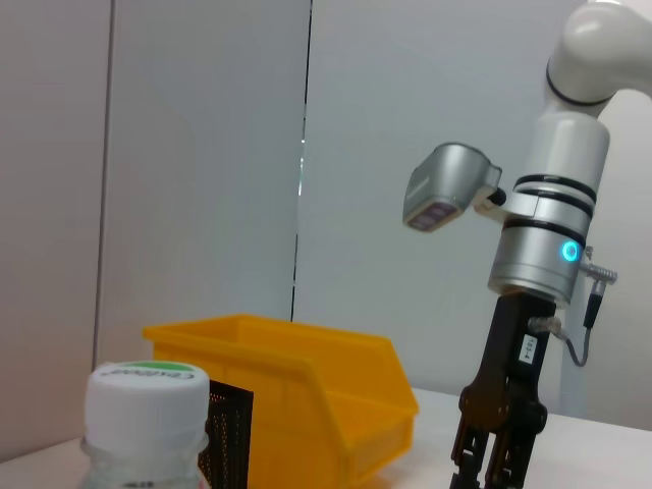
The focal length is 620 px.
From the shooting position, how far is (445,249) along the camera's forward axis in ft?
2.97

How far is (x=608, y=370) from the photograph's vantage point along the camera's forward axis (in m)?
1.21

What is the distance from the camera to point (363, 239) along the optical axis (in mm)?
950

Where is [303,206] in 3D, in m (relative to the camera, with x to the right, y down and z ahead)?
(-0.026, -0.065, 0.988)

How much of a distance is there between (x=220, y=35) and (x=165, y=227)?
0.26m

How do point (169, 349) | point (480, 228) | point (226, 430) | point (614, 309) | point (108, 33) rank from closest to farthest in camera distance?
point (226, 430), point (169, 349), point (108, 33), point (480, 228), point (614, 309)

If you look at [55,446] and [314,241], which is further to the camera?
[314,241]

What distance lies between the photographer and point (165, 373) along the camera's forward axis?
0.17 meters

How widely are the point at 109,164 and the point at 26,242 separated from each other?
0.12 meters

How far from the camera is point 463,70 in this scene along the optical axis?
0.90 meters

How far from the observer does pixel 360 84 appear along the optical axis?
3.137ft

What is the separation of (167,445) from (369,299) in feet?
2.62

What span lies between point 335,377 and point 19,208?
0.33m

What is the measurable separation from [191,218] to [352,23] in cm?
43.0

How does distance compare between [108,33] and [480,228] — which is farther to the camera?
[480,228]

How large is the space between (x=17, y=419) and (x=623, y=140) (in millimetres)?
1009

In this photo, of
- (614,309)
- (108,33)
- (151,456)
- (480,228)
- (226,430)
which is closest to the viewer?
(151,456)

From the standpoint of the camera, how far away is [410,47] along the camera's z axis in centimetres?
92.9

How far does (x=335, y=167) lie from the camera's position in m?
0.97

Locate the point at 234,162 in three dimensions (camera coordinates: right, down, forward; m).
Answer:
(-0.112, -0.113, 0.828)

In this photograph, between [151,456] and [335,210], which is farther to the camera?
[335,210]

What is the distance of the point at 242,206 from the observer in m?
0.85

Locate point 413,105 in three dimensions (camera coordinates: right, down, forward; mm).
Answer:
(139, -211, 924)
